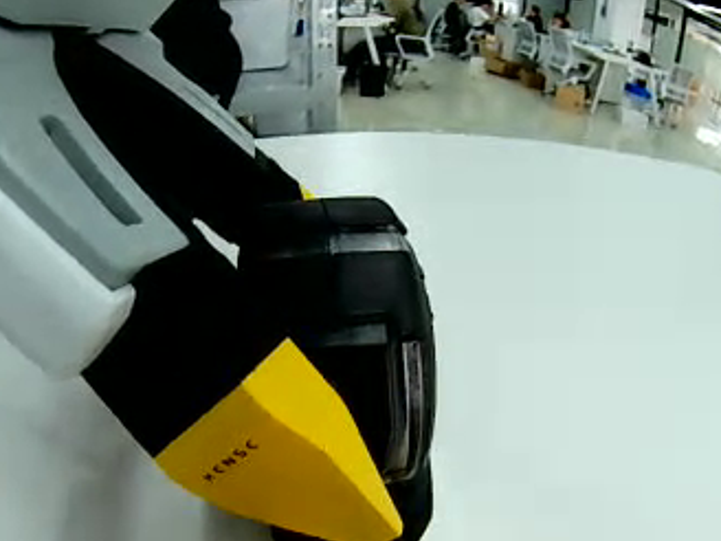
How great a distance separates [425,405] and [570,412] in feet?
0.366

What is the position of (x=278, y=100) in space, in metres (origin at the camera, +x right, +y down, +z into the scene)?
(-0.189, -0.401, 1.024)

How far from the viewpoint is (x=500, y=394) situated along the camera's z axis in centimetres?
18.2

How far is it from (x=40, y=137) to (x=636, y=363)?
242 millimetres

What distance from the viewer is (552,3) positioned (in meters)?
4.948

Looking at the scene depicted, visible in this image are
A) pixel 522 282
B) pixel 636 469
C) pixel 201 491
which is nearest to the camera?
pixel 201 491

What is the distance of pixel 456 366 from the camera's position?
7.74 inches

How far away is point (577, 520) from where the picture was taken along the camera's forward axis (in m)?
0.132

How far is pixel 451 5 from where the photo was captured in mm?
5019

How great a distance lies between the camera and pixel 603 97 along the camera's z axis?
4.179 m

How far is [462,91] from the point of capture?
4319 millimetres

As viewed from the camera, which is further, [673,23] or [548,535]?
[673,23]

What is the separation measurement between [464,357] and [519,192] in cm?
21.4

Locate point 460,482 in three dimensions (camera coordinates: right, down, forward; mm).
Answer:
(35, 73, 147)

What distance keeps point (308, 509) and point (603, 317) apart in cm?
21.0

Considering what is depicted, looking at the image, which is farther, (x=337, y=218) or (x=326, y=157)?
(x=326, y=157)

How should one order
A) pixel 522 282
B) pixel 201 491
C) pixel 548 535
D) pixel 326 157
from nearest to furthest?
pixel 201 491 < pixel 548 535 < pixel 522 282 < pixel 326 157

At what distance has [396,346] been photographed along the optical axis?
3.49 inches

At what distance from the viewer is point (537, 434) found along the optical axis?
0.165 metres

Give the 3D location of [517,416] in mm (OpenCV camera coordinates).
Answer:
(63, 57, 172)

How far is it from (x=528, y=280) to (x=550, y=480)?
133 mm

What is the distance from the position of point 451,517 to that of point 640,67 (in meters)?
5.234

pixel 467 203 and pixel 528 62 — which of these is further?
pixel 528 62
